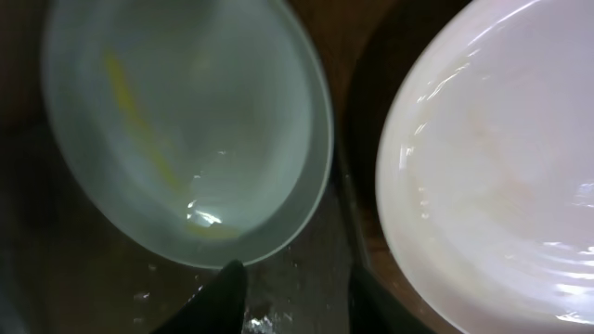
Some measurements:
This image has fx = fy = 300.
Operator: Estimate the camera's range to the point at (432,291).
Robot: 15.9 centimetres
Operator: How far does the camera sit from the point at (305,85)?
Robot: 16.9 centimetres
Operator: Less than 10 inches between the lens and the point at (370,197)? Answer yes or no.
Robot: yes
